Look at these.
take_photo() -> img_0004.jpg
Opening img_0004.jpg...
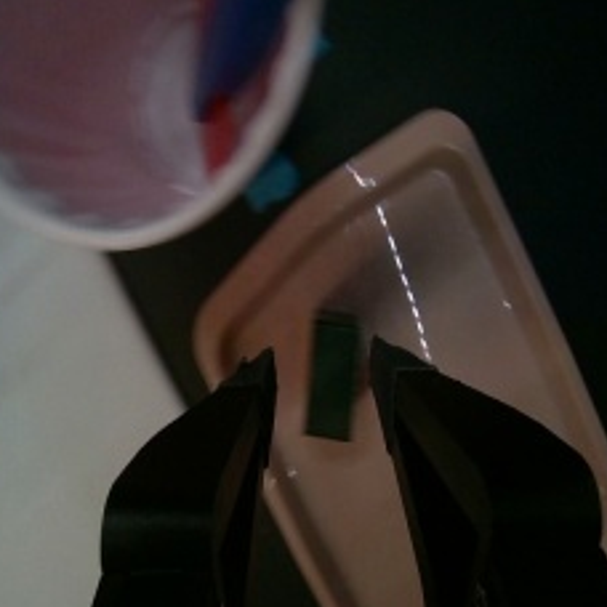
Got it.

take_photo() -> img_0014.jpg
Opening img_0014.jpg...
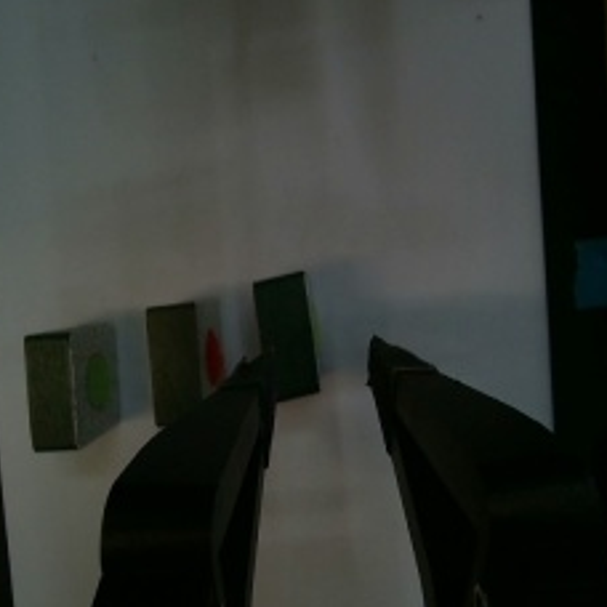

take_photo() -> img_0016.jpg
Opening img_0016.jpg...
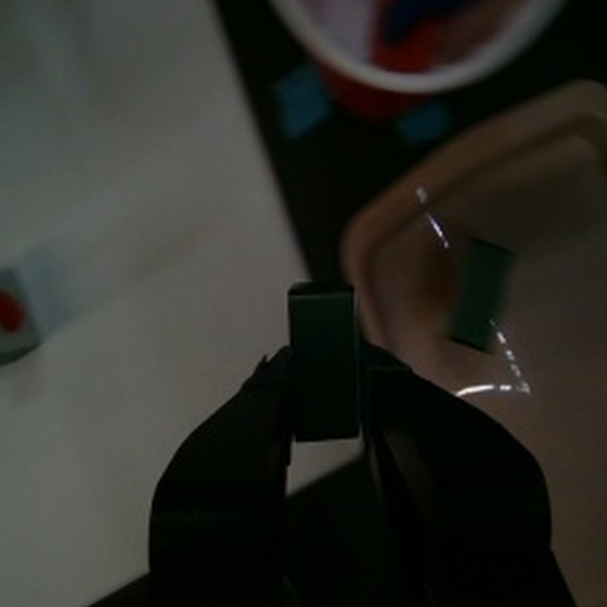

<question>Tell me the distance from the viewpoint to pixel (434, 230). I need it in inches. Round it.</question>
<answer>9 in</answer>
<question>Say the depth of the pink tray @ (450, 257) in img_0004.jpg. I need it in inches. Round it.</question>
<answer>8 in</answer>
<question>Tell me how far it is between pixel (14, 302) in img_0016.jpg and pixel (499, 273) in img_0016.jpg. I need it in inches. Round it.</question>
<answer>10 in</answer>
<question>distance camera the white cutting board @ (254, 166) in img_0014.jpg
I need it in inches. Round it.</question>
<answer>8 in</answer>
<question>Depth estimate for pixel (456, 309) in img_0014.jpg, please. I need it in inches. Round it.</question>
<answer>8 in</answer>
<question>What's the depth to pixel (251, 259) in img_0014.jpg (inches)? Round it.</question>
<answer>8 in</answer>
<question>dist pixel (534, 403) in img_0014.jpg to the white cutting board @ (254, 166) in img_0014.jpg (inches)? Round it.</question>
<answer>6 in</answer>
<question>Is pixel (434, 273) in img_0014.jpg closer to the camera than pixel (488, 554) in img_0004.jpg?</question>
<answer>no</answer>
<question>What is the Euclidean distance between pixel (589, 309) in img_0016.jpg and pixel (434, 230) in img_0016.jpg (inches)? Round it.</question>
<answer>3 in</answer>
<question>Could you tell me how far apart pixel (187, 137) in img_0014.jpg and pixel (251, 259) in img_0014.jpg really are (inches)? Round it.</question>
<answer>2 in</answer>
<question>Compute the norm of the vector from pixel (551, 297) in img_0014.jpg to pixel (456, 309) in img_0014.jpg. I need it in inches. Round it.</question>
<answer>2 in</answer>
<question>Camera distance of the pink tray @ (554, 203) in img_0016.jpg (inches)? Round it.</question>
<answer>8 in</answer>
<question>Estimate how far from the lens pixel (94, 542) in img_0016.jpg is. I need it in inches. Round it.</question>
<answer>10 in</answer>
